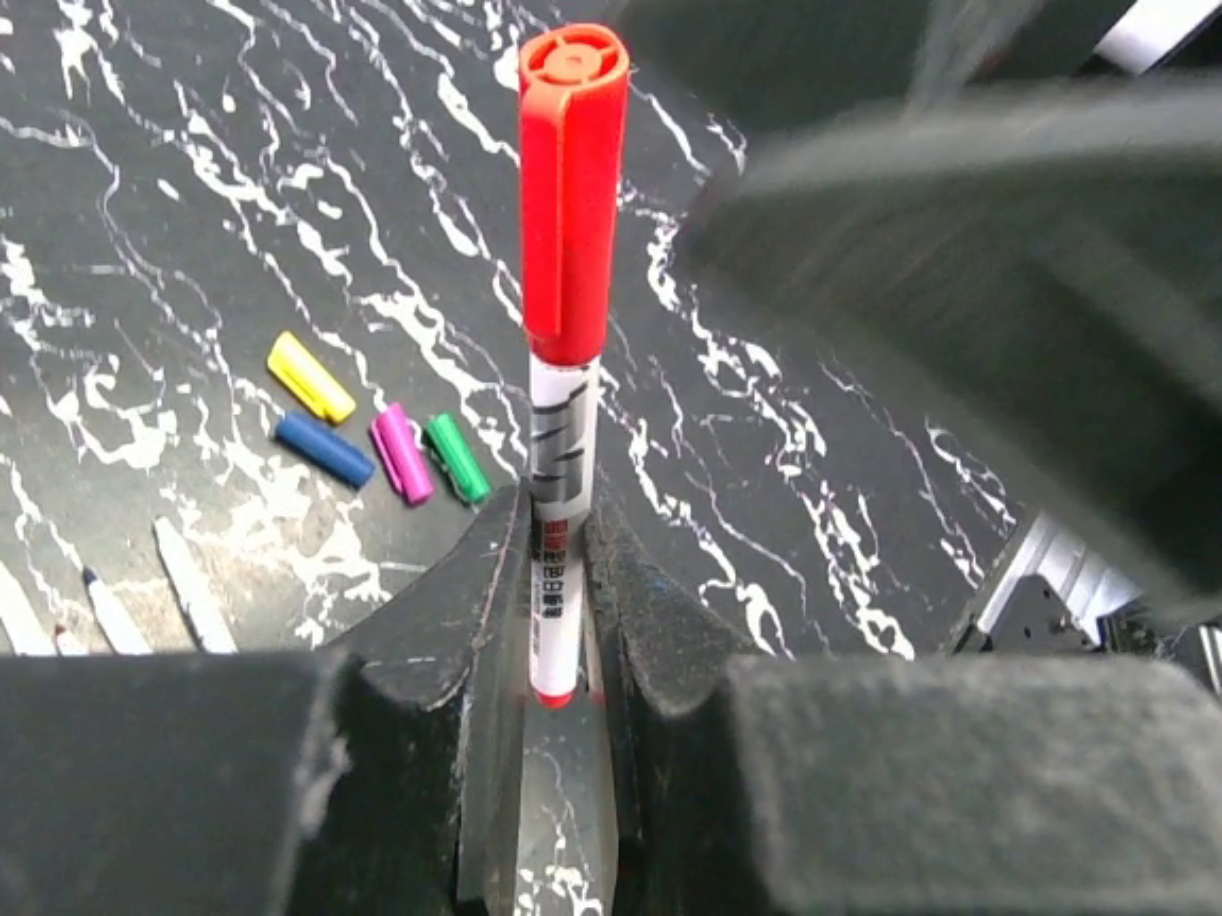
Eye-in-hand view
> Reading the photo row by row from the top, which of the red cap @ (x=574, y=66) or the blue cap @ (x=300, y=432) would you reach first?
The red cap.
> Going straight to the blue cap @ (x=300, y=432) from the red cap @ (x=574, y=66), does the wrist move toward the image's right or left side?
Left.
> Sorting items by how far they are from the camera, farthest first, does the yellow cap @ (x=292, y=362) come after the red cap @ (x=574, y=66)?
No.
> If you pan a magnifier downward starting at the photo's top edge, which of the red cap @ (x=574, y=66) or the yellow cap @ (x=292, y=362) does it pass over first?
The red cap.
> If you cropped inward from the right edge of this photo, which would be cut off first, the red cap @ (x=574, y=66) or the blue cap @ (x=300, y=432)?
The red cap.
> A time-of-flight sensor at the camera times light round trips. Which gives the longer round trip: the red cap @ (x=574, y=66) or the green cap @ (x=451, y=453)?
The green cap.
